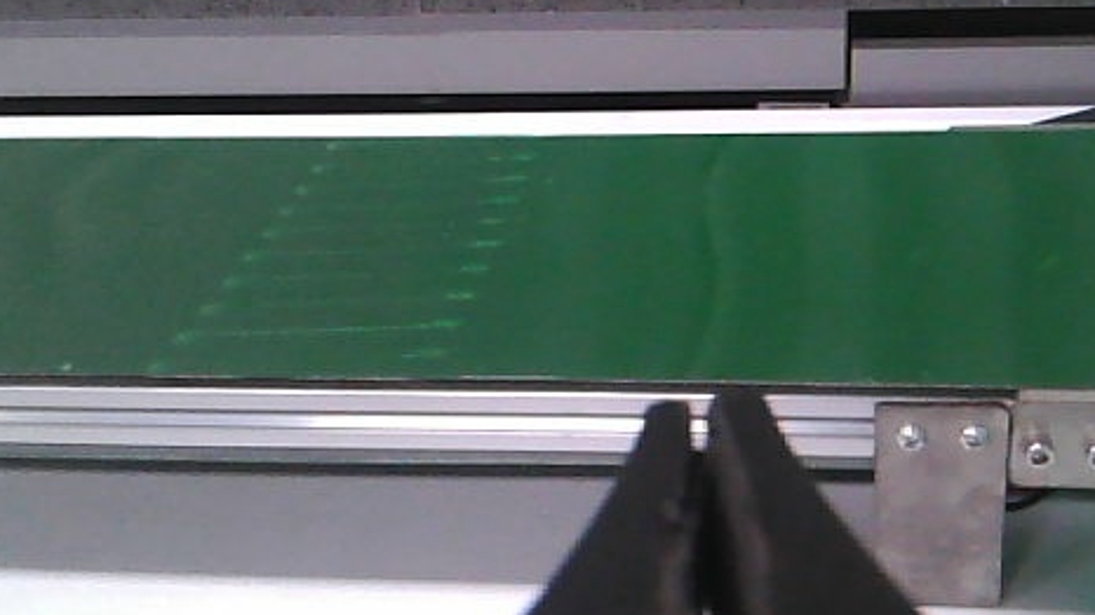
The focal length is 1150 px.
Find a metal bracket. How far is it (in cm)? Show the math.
Position in the image: (941, 451)
Edge pixels: (877, 503), (1004, 503)
Size in pixels = 1004 - 877 = 127 px
True size ≈ 3.3 cm
Distance from the camera = focal length × true size / size in pixels = 1150 × 3.3 / 127 = 29.9 cm
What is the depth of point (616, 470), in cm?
34.0
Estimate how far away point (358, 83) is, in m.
0.645
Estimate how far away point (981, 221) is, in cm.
37.1
